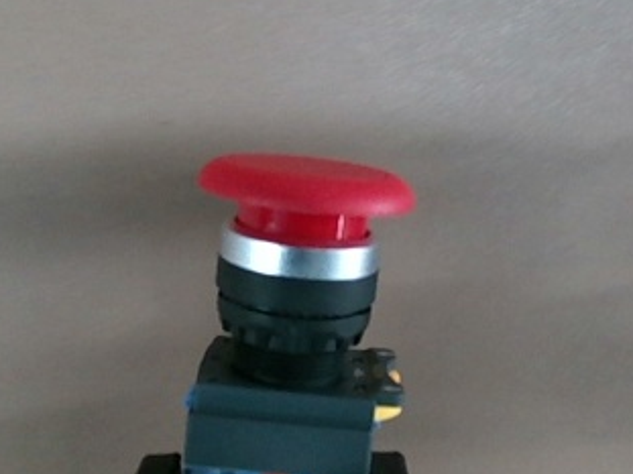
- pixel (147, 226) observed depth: 201 mm.
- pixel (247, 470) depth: 141 mm.
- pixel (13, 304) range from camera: 205 mm.
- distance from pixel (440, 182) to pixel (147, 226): 75 mm.
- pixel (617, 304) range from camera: 202 mm.
